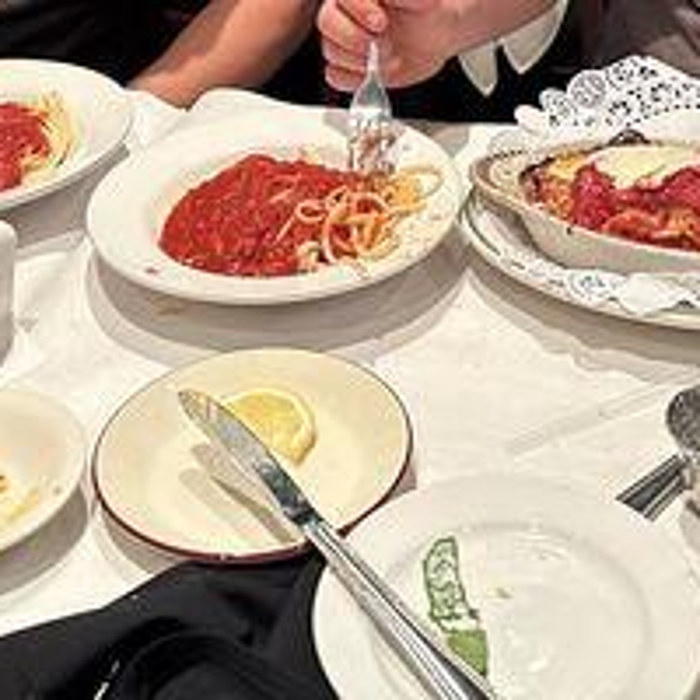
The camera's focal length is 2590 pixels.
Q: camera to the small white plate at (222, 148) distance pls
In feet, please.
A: 5.2 feet
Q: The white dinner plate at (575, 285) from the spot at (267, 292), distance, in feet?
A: 0.6 feet
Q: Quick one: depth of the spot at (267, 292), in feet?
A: 4.7 feet
